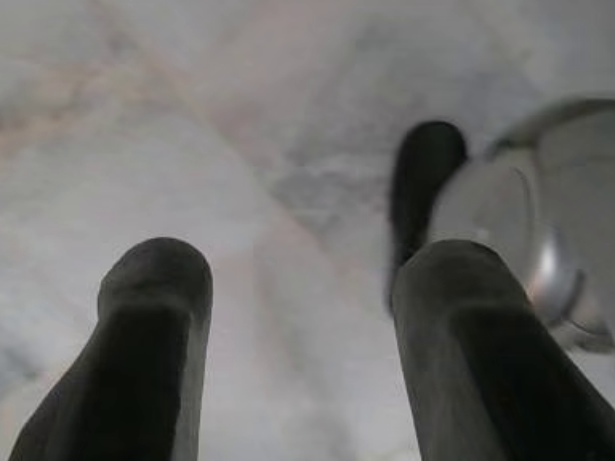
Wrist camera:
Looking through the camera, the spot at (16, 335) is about 0.617 m away.
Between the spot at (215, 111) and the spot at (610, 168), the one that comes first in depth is the spot at (610, 168).
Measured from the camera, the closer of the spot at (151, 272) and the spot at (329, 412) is the spot at (151, 272).
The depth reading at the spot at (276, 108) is 0.593 m.
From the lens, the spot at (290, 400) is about 0.634 m away.
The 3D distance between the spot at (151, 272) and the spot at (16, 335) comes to 0.599 m.
